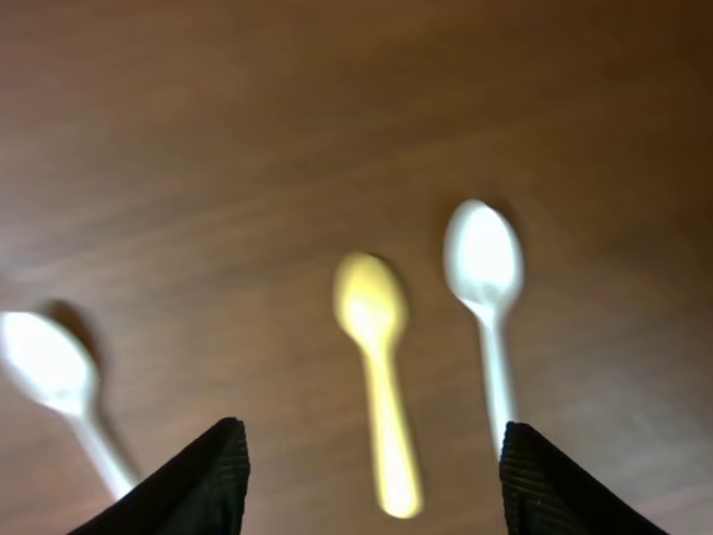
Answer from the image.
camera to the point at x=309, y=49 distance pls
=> The distance from the camera to the point at x=309, y=49 is 264 mm.
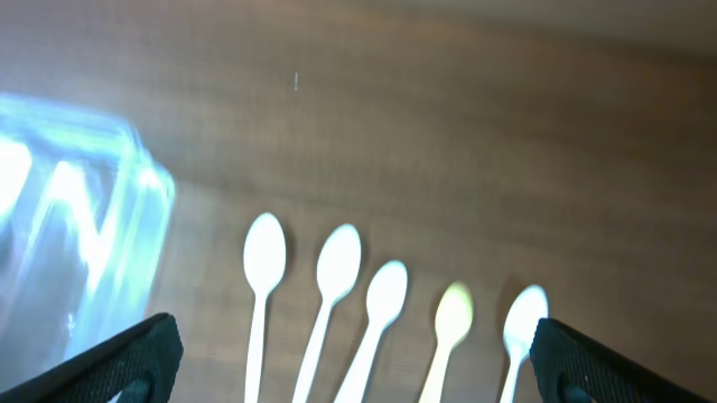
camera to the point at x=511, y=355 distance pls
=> The distance from the camera to the point at x=511, y=355 is 337 mm.
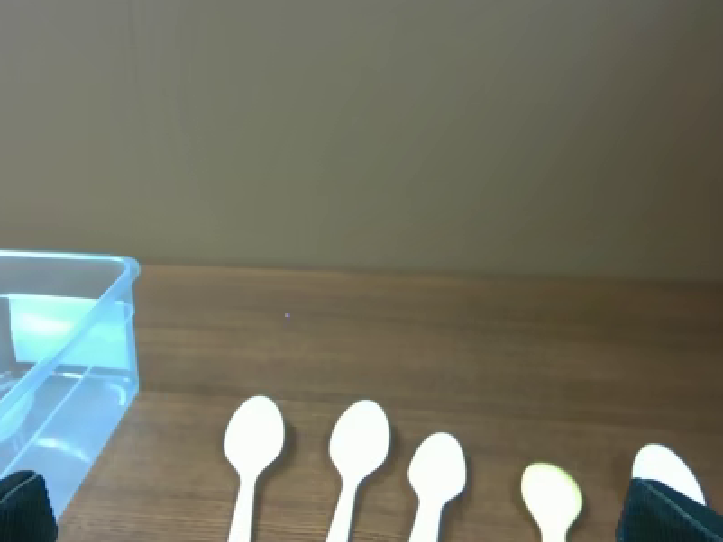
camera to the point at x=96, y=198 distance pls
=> The distance from the camera to the point at x=96, y=198 is 606 mm.
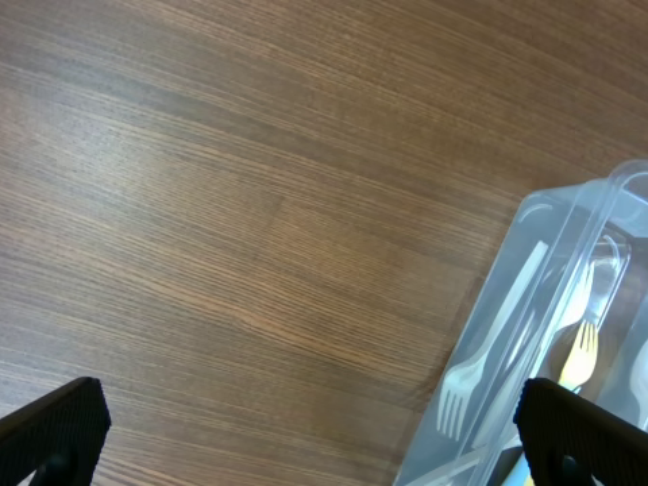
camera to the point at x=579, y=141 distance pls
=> The distance from the camera to the point at x=579, y=141 is 352 mm.
